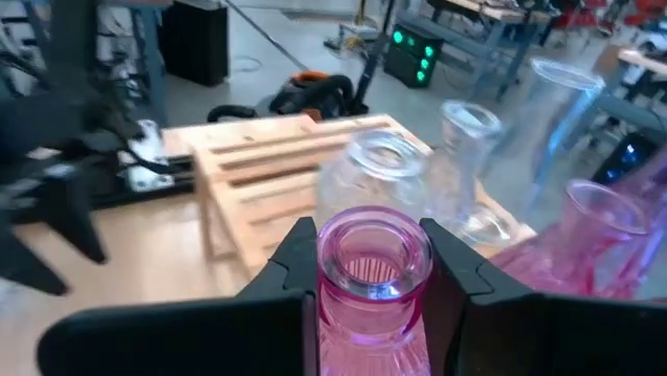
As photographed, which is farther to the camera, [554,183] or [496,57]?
[496,57]

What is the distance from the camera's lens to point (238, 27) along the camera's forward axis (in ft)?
12.335

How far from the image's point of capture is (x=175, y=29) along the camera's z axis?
7.943 feet

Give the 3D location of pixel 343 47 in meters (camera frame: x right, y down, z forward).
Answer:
(0.118, -1.587, 3.815)

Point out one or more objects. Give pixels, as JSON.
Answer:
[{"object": "pink ribbed vase", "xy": [373, 273]}]

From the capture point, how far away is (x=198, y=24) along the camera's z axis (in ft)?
7.686

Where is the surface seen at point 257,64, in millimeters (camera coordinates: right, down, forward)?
(-694, -1122, 3061)

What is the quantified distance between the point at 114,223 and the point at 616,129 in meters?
3.208

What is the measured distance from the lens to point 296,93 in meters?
1.451

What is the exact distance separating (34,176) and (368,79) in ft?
5.253

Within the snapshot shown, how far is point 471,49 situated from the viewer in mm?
3068

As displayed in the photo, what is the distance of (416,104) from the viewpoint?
9.919 feet

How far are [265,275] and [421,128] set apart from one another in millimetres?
2742

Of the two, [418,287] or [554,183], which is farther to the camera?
[554,183]

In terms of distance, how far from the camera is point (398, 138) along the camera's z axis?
0.208 meters

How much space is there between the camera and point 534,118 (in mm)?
245

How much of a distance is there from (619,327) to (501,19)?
10.774 ft

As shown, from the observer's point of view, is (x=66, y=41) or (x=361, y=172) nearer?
(x=361, y=172)
